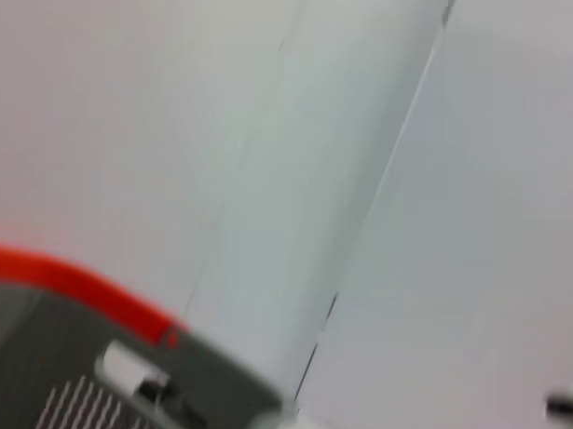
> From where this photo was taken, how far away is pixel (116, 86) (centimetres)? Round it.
48
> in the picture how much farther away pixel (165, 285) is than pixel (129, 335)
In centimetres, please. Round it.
17
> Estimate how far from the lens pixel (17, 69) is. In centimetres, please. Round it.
41
